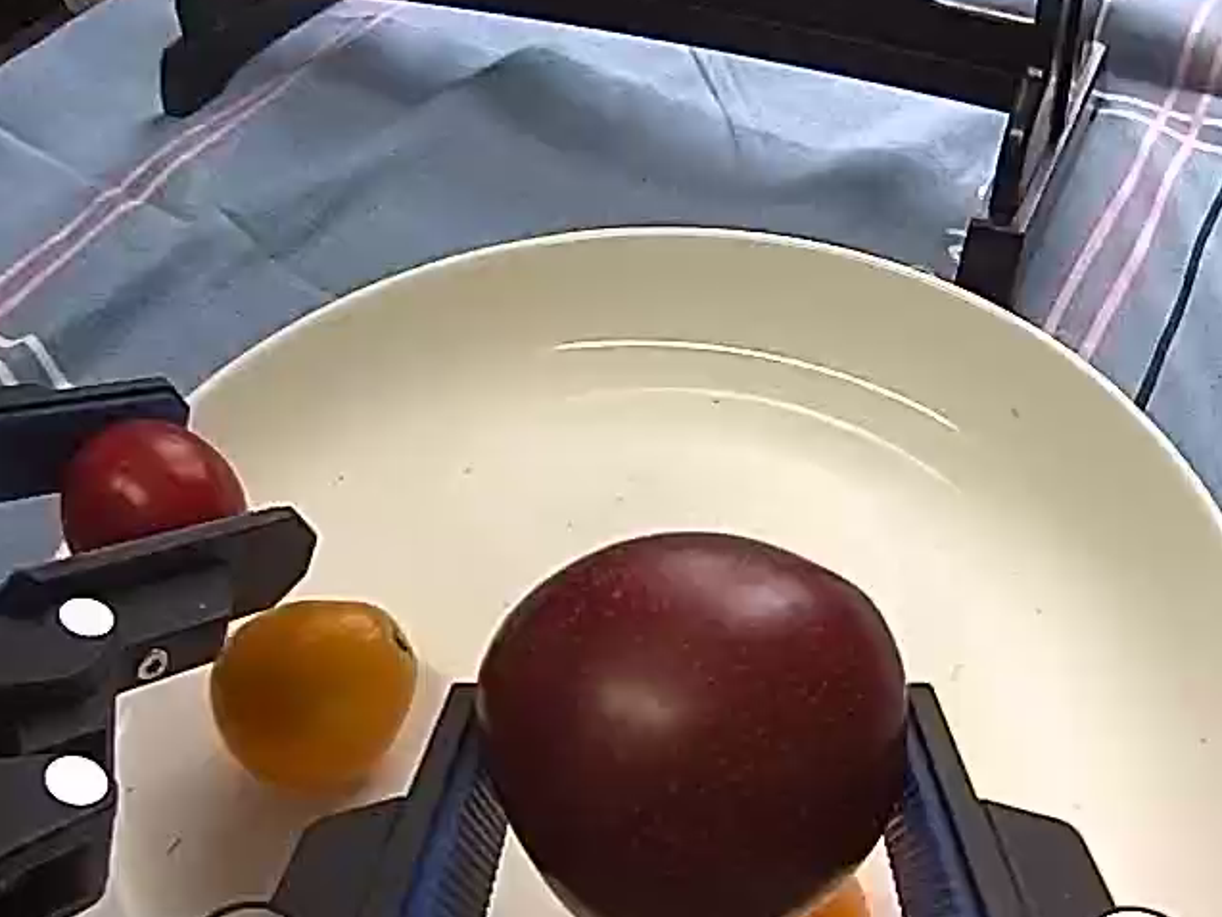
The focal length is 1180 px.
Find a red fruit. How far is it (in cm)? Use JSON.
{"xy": [693, 701], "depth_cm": 9.7}
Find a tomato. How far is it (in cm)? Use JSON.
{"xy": [309, 683], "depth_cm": 21.0}
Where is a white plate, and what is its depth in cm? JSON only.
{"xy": [470, 423], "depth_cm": 29.5}
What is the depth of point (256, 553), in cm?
16.6
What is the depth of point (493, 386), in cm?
29.9
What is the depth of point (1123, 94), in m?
0.426
